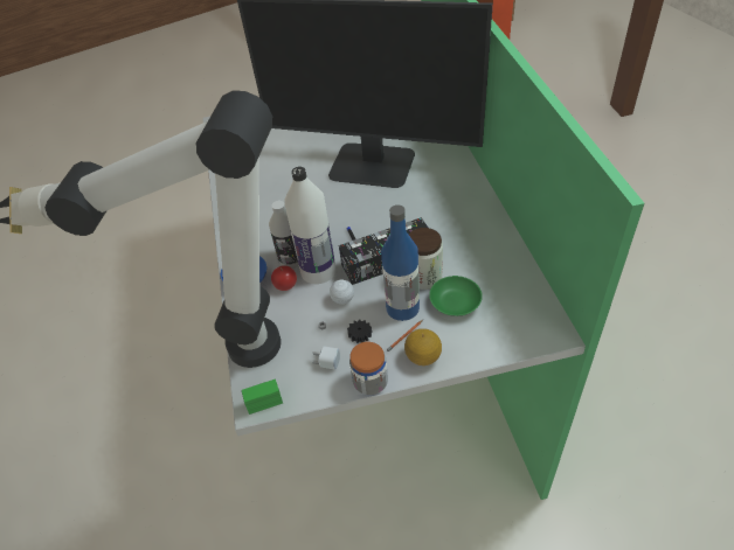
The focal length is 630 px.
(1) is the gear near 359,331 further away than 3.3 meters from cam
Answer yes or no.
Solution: no
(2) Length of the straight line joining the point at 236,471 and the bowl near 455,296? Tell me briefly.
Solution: Somewhere around 1.04 meters.
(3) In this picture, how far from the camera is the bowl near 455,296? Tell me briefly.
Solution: Estimated at 1.46 meters.
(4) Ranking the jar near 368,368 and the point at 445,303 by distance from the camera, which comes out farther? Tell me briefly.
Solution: The farther one is the point at 445,303.
